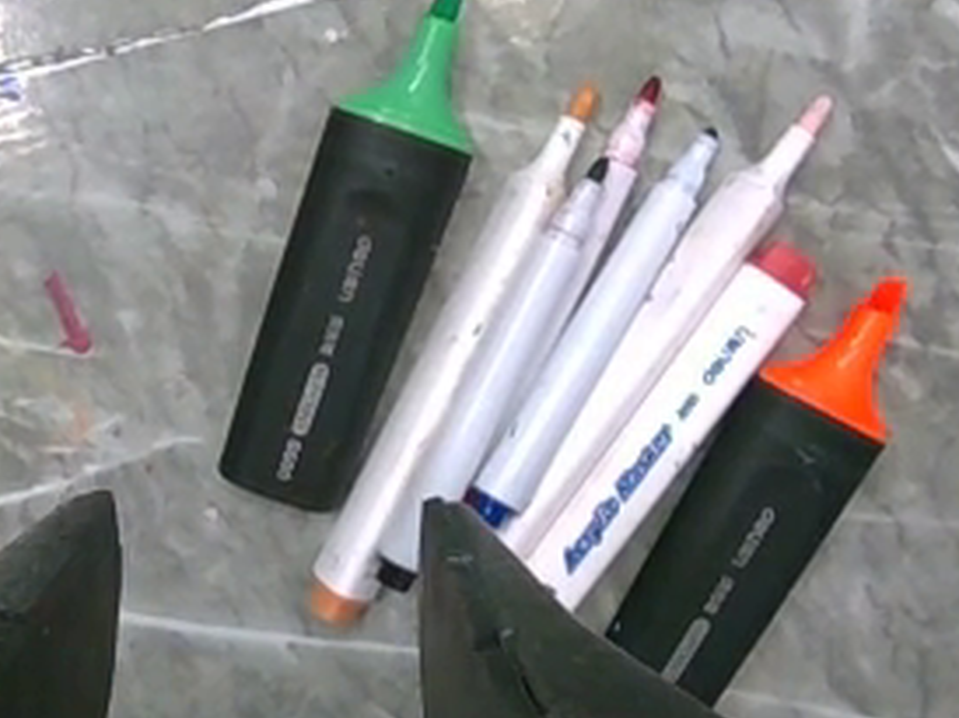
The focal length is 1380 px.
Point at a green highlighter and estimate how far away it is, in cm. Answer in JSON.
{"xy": [390, 173], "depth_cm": 24.7}
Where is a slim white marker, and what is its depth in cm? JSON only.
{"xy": [341, 593], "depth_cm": 26.1}
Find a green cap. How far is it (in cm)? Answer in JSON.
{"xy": [411, 103], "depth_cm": 24.8}
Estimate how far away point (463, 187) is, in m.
0.26
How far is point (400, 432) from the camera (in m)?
0.26
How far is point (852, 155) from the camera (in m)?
0.26
